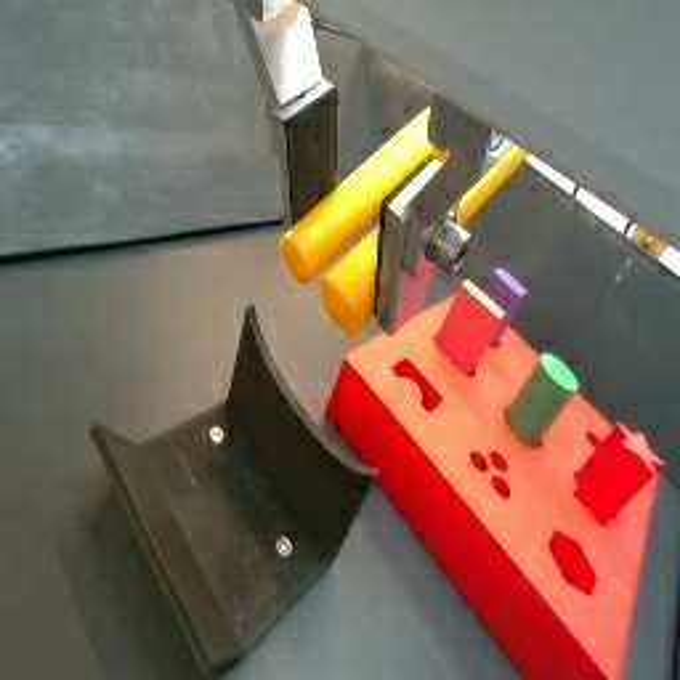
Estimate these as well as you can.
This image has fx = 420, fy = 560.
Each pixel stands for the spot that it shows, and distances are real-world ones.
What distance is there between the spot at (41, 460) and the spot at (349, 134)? roughly 20.5 inches
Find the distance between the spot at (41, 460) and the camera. roughly 9.7 inches
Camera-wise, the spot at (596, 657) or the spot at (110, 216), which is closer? the spot at (596, 657)
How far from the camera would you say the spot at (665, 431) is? roughly 19.2 inches
